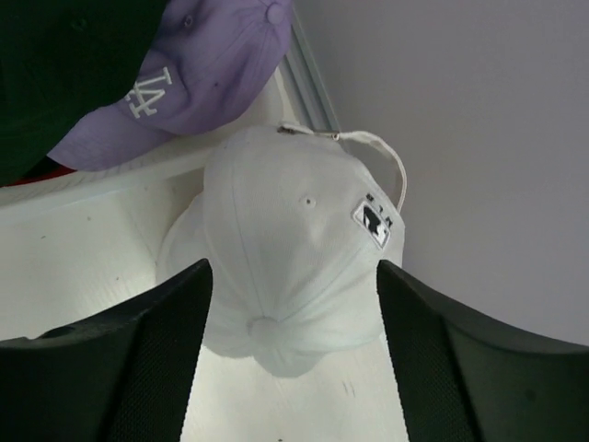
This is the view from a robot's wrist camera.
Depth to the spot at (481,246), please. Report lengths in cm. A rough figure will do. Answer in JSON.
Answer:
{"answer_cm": 37}
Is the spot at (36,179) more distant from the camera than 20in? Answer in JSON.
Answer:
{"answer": false}
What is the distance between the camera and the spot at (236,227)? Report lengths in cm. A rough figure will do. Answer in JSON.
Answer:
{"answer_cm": 19}
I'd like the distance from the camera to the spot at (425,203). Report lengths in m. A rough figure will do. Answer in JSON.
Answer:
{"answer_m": 0.42}
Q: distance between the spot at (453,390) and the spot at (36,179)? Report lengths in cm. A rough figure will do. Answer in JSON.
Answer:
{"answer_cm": 37}
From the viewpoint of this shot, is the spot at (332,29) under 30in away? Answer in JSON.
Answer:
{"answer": true}
